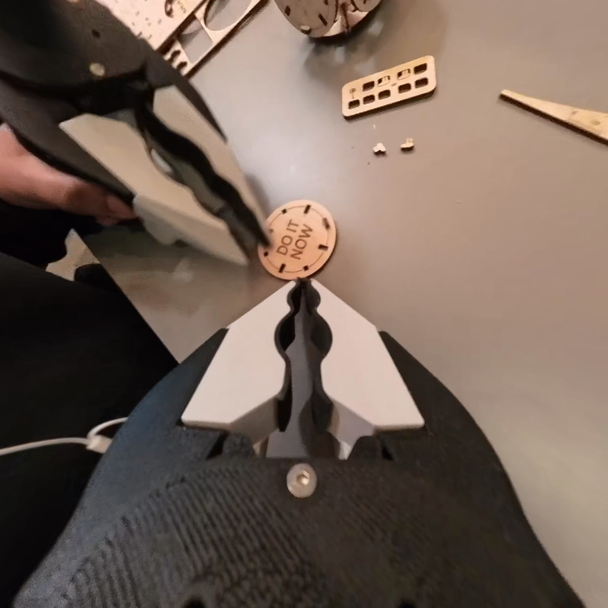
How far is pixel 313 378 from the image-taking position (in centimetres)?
14.7

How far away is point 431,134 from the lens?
0.481 feet

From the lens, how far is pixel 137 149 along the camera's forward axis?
5.01 inches

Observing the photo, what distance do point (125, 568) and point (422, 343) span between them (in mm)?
129

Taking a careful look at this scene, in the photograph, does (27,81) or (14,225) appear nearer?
(27,81)

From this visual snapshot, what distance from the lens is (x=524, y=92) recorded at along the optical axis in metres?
0.133

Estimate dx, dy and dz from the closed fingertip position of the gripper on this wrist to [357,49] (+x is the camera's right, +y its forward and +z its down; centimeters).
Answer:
(3.6, 1.9, -15.7)

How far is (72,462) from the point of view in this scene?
0.465 ft

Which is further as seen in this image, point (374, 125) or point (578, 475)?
point (374, 125)

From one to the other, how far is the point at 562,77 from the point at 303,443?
23.3 cm

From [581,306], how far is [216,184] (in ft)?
0.631

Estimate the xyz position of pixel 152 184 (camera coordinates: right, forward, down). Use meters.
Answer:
(-0.075, 0.127, -0.059)

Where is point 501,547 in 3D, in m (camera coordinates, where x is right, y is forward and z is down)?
(0.032, 0.042, 0.040)

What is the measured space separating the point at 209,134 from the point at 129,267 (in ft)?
0.429

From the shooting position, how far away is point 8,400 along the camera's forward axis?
14.0cm

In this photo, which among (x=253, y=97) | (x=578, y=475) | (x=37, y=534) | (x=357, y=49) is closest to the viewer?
(x=578, y=475)

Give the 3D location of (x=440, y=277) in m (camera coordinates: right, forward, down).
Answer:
(0.071, 0.133, -0.014)

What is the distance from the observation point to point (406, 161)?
0.489 ft

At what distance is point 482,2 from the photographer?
0.148 m

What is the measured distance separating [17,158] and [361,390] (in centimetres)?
21.5

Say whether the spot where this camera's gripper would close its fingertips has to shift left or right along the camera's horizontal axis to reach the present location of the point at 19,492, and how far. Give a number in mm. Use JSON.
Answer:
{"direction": "left", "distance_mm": 140}

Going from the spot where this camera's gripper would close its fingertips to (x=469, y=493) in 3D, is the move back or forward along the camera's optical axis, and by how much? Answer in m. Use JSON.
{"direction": "back", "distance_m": 0.101}

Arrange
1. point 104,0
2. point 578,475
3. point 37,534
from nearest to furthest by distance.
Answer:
1. point 578,475
2. point 37,534
3. point 104,0

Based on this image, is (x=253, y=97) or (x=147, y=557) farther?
(x=253, y=97)

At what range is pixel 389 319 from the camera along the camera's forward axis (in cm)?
13.9

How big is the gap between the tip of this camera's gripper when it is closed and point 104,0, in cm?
41.3
